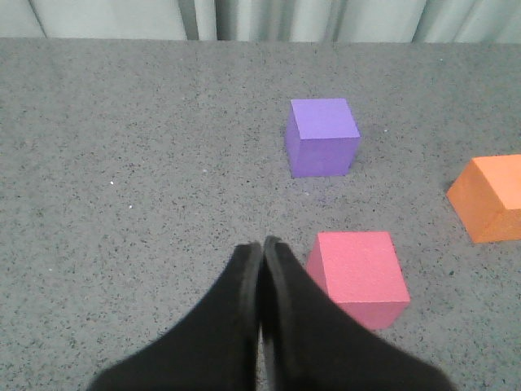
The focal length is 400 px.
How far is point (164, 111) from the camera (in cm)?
49.1
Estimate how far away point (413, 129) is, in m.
0.50
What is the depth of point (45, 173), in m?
0.42
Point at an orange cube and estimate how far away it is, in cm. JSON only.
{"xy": [483, 195], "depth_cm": 37.4}
